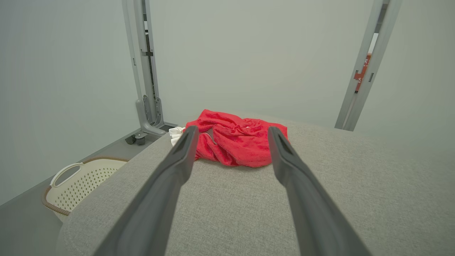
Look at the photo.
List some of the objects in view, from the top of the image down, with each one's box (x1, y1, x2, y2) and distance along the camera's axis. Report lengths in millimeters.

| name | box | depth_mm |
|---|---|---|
| red cloth | [186, 110, 287, 167] | 314 |
| beige plastic laundry basket | [42, 157, 128, 222] | 548 |

